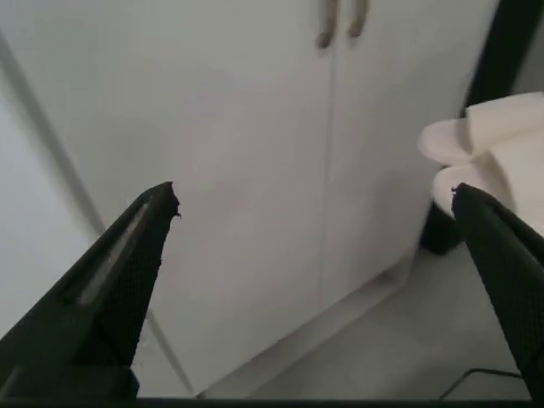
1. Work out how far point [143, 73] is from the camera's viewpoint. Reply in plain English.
Point [143, 73] sits about 6.9 inches away.
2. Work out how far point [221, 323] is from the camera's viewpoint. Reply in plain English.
Point [221, 323] sits about 12.8 inches away.
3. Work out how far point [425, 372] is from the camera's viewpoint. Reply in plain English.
Point [425, 372] sits about 24.6 inches away.
